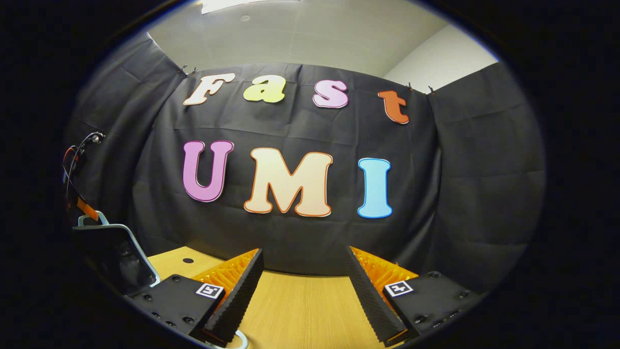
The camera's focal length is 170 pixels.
(1) What's the depth to the point at (228, 112) in meters?
Solution: 0.690 meters
(2) Camera-to-point at (346, 242) range in meters?
Solution: 0.627 meters
(3) Checking: how far is the point at (316, 212) from my camera right now in meters?
Solution: 0.642 meters
(4) Depth-wise, which is further back, the point at (190, 202) or the point at (388, 166)?
Solution: the point at (388, 166)
(5) Please report the distance between the lens and the point at (204, 128). Answer in meters.
Solution: 0.649 meters
(6) Work out how far the point at (171, 126) is from the camera's viewpoint. Answer in meters.
Solution: 0.623 meters
